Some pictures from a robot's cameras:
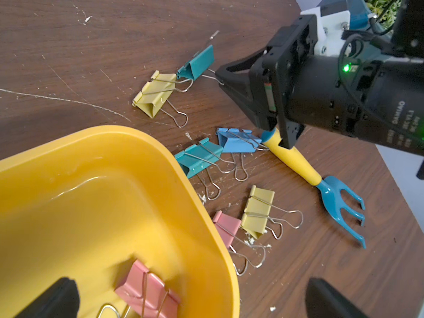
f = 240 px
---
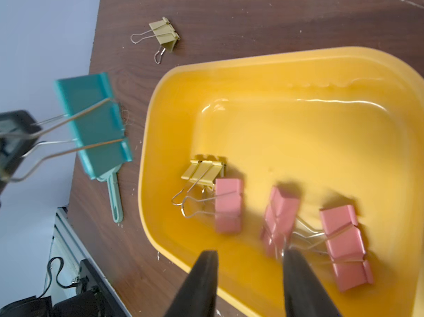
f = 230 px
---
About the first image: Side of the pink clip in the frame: left.
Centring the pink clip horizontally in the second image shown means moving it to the left.
